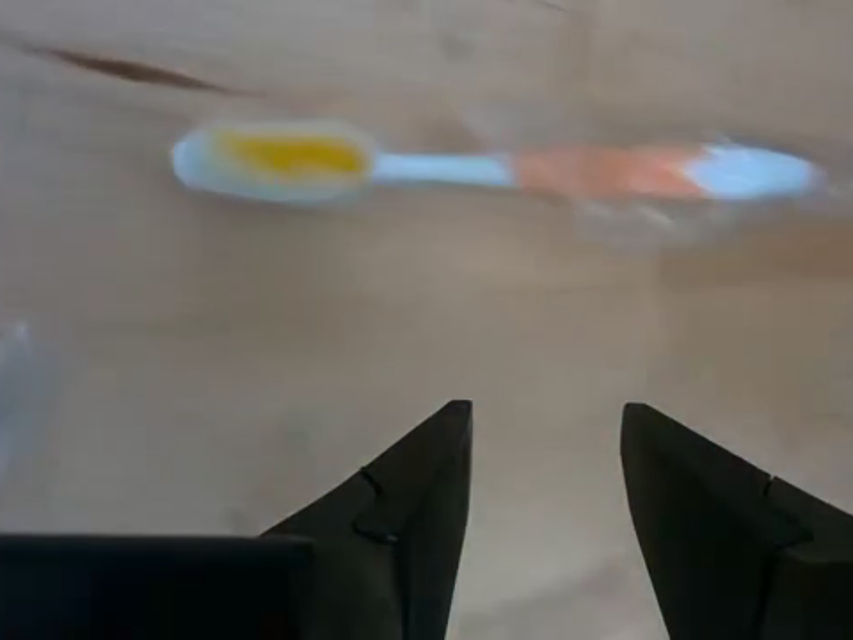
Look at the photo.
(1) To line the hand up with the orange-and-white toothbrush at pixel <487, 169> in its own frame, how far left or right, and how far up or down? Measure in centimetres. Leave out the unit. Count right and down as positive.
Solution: (-1.1, -4.4)
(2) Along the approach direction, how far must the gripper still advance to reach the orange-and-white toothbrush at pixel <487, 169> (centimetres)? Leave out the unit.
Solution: 4.2
